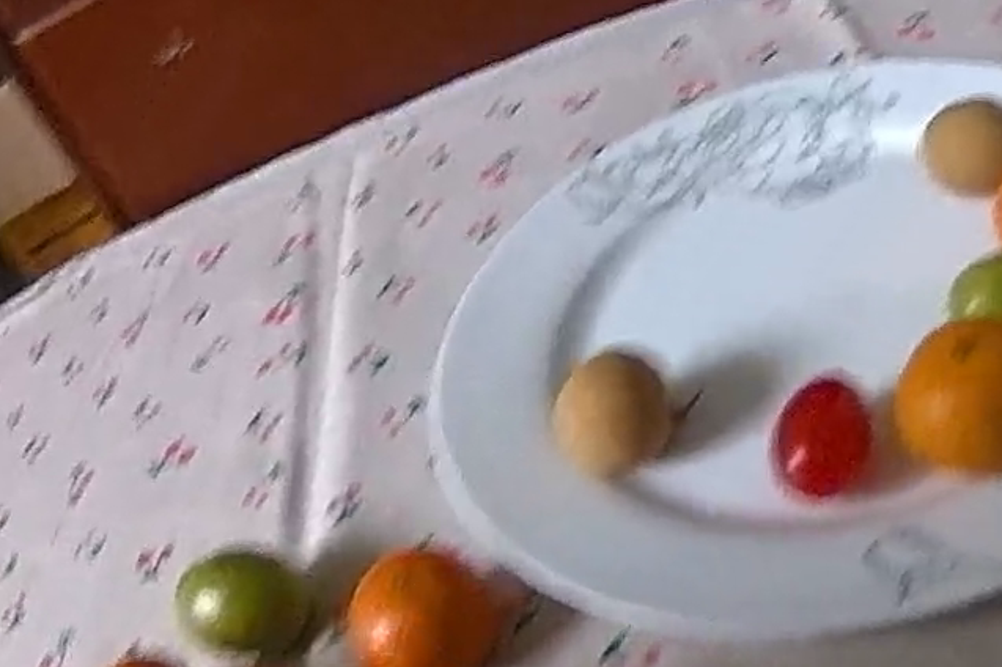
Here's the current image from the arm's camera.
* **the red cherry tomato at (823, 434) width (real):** 21 millimeters
